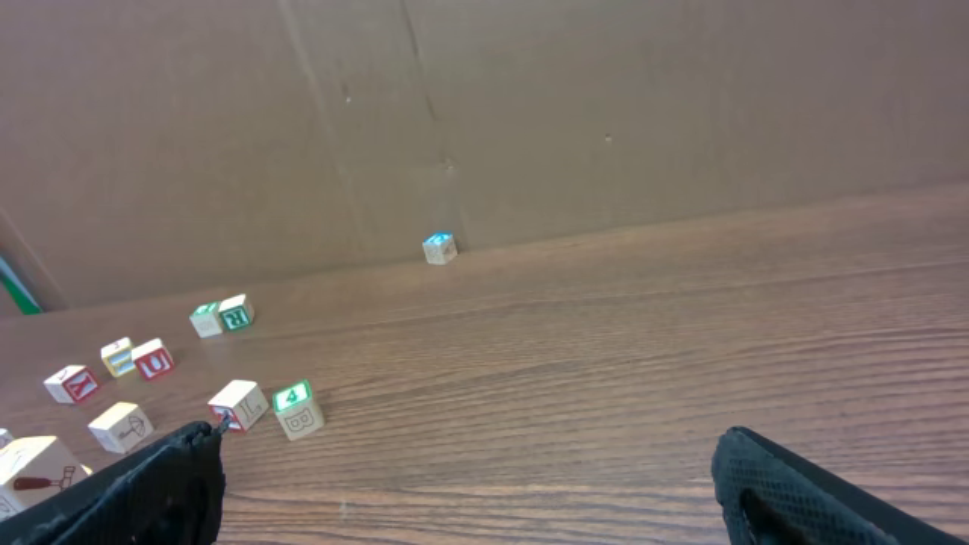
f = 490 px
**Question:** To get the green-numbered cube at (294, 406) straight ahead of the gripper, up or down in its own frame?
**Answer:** Down.

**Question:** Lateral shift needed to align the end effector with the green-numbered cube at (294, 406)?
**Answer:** 15 centimetres left.

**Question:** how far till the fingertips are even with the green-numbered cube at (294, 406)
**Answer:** 23 centimetres.

